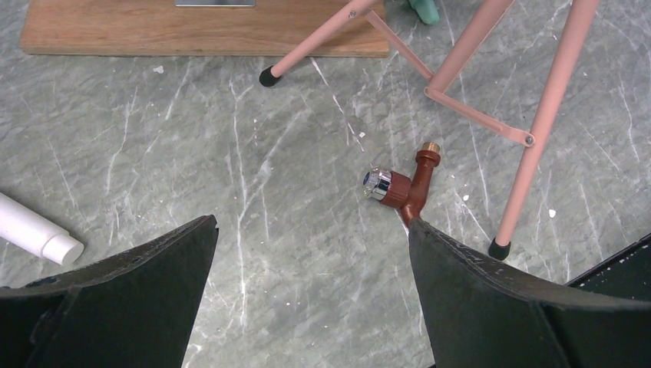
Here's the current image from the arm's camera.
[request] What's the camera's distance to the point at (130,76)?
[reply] Approx. 39.7 centimeters
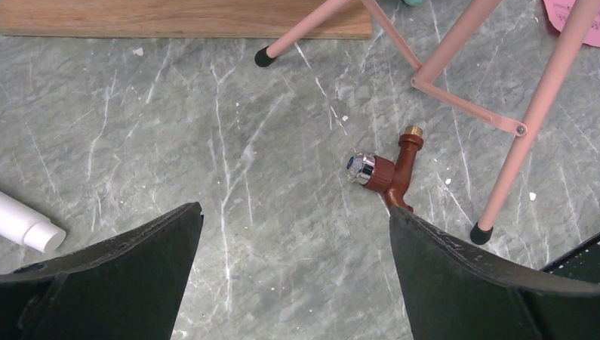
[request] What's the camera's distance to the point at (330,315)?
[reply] Approx. 33.1 centimeters
